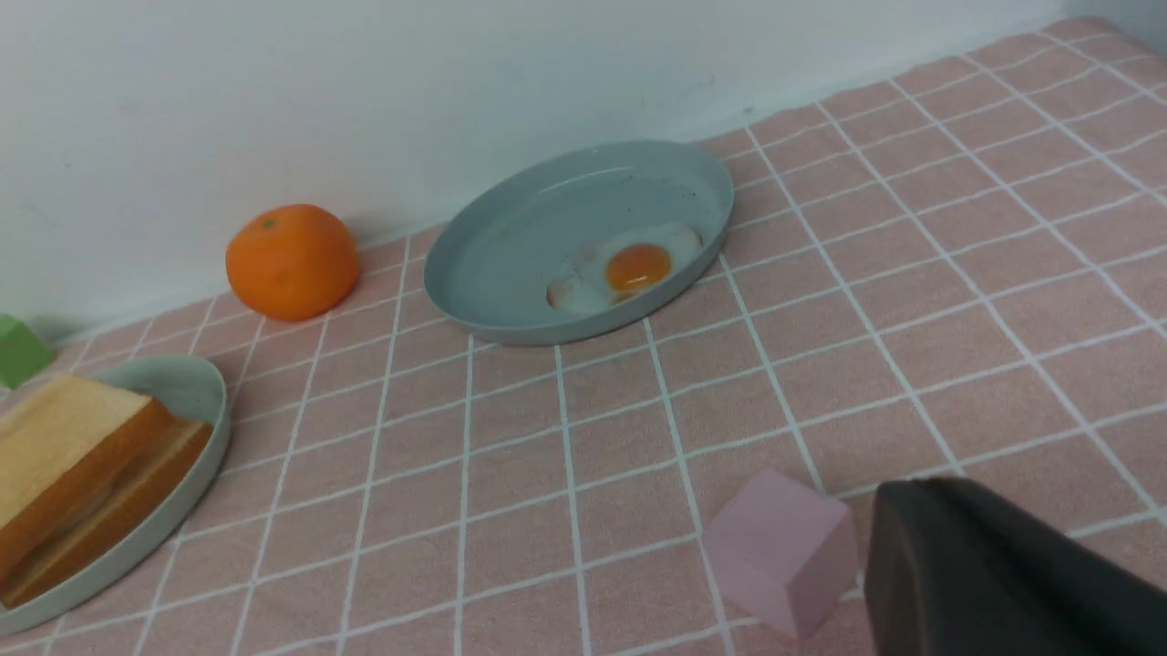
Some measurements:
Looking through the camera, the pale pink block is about 25.5 centimetres away.
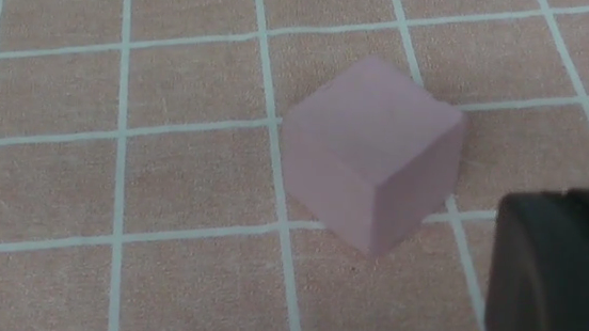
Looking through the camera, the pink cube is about 25.0 centimetres away.
